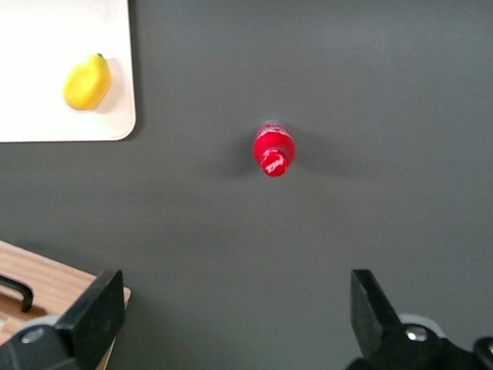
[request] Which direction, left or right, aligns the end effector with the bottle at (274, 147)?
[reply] To bring the tool in line with the bottle at (274, 147), nudge it right.
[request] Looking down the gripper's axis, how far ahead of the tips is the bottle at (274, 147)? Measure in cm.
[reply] To be level with the bottle at (274, 147), the gripper must still advance 26.6 cm.
